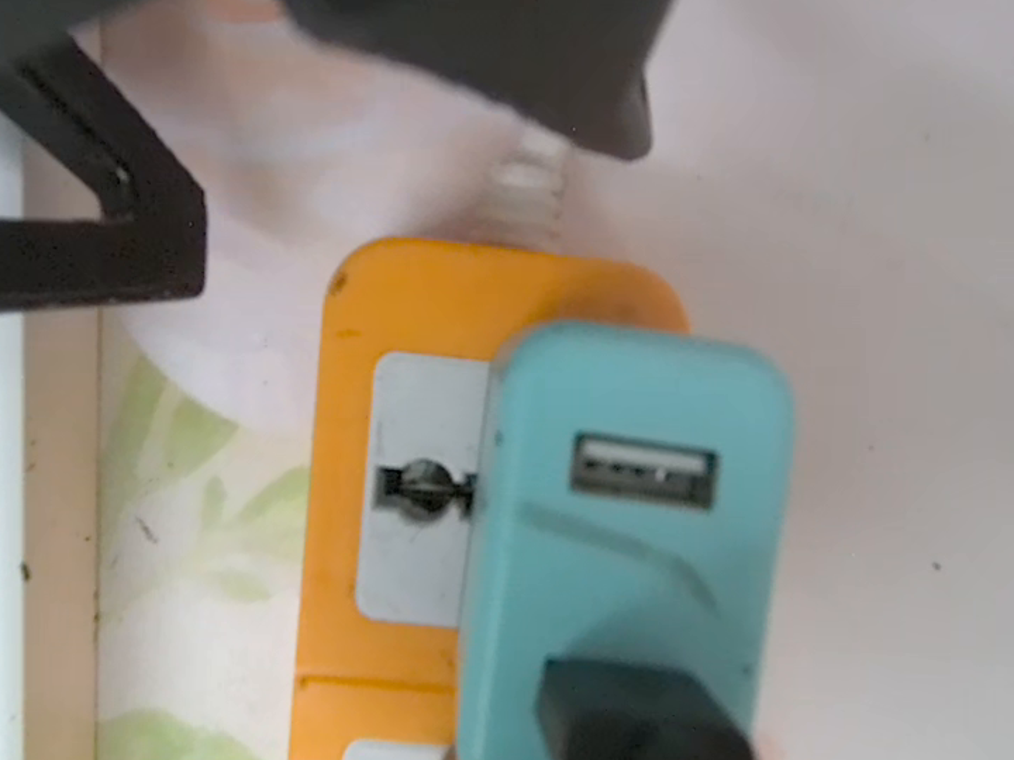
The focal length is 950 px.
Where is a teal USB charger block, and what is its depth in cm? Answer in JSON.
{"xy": [634, 446], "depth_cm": 9.3}
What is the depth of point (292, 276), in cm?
15.5
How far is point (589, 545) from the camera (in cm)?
9.2
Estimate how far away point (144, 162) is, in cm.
13.3
